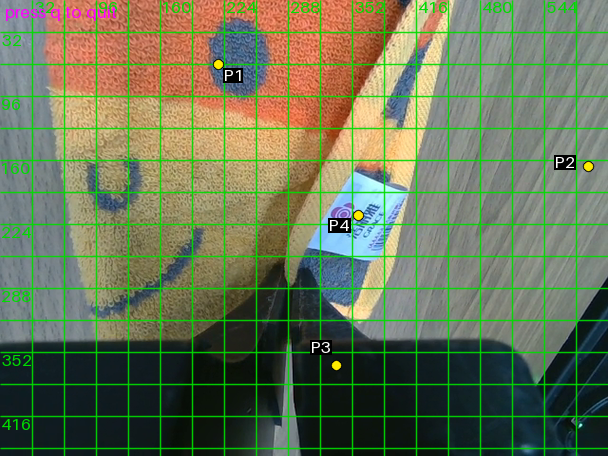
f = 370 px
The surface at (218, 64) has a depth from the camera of 4.4 inches.
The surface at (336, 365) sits 1.3 inches from the camera.
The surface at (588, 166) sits 6.8 inches from the camera.
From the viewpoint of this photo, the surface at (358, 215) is 5.3 inches away.
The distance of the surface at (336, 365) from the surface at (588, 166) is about 7.8 inches.
